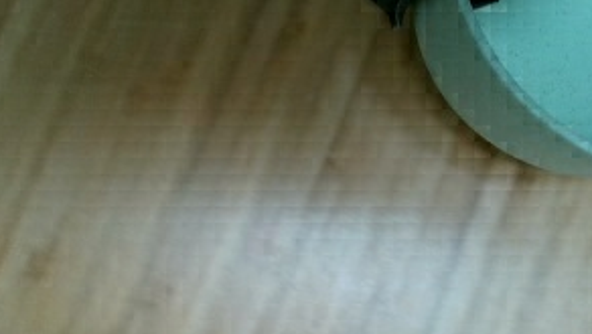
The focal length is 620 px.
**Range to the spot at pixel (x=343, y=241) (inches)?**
Its depth is about 7.8 inches.

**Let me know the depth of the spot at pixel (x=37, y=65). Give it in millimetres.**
It's roughly 197 millimetres from the lens.

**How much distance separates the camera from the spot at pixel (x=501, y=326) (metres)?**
Estimated at 0.200 metres.

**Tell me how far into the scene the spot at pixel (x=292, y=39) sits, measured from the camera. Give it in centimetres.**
It's about 20.1 centimetres away.

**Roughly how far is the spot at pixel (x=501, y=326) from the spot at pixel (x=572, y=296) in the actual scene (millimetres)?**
That's roughly 25 millimetres.

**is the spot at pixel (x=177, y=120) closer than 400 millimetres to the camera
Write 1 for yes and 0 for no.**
1

